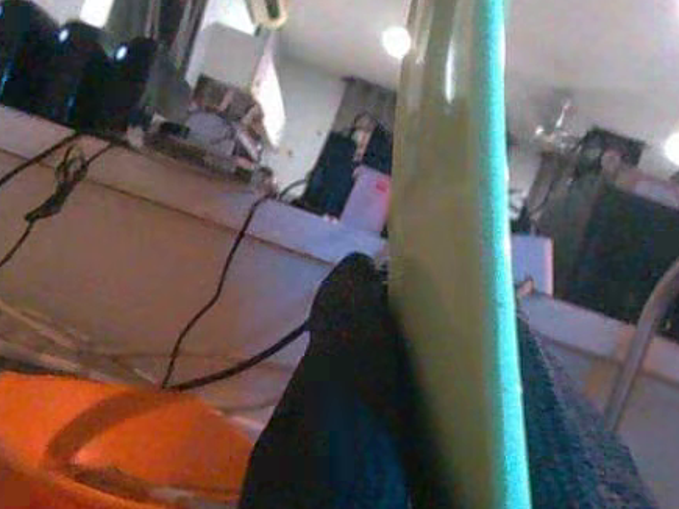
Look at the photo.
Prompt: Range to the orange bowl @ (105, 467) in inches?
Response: about 16.8 inches

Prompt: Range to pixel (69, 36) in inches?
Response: about 23.5 inches

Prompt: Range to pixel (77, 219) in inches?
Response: about 22.7 inches

